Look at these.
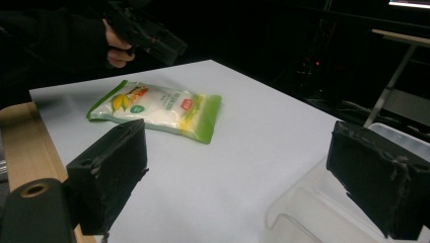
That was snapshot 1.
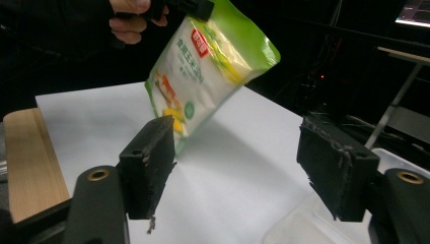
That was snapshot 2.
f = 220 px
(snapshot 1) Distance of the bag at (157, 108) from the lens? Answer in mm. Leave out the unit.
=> 401
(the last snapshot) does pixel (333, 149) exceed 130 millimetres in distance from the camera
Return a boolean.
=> false
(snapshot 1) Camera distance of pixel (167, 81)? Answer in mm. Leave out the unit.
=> 574
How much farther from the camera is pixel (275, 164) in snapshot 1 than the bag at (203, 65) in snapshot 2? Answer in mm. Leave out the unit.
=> 71
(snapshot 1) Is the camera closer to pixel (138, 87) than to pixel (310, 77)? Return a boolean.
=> true
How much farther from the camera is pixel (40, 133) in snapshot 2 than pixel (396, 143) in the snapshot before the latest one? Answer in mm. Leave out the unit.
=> 112
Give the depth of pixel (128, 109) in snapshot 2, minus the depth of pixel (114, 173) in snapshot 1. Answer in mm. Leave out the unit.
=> 412
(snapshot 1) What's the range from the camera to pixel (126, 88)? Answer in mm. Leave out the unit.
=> 457
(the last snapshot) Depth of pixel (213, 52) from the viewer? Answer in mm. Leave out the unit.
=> 266
